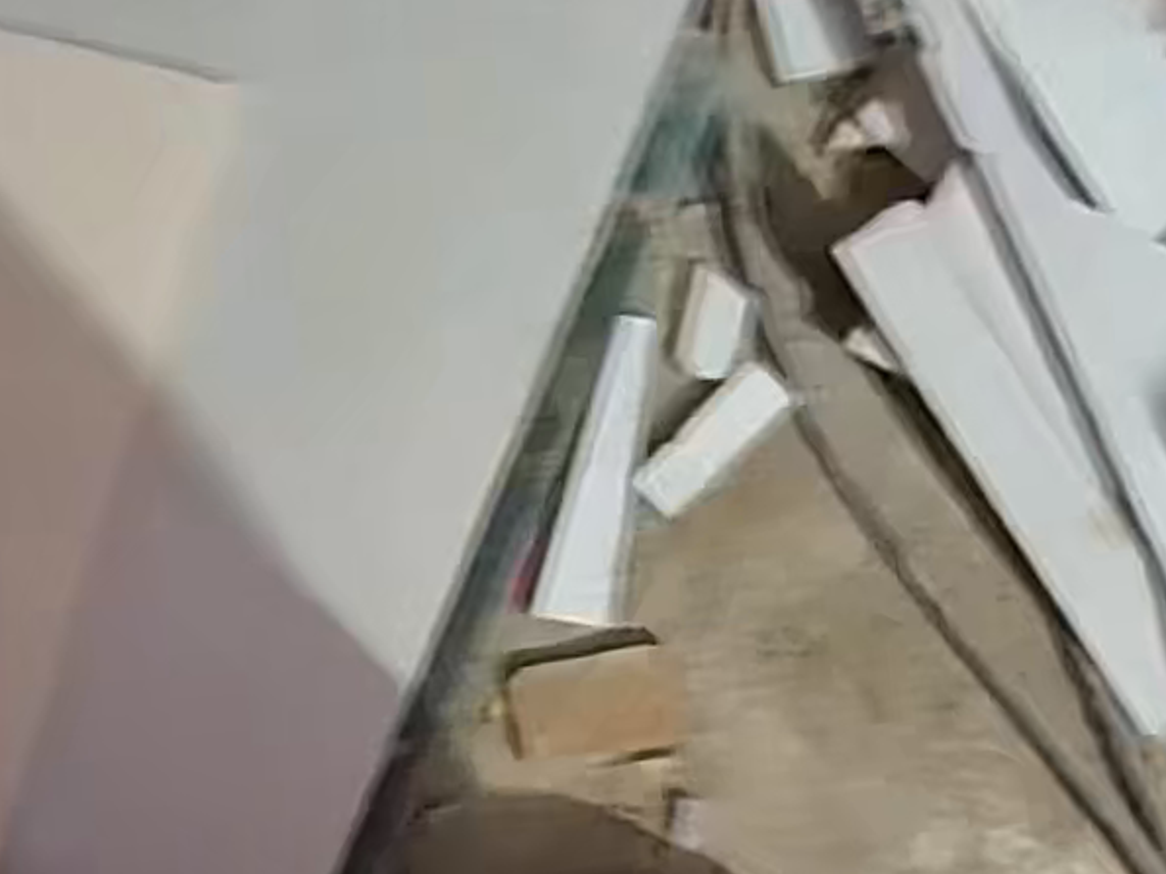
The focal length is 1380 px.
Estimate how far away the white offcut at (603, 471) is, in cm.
61.8
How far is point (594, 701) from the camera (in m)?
0.597
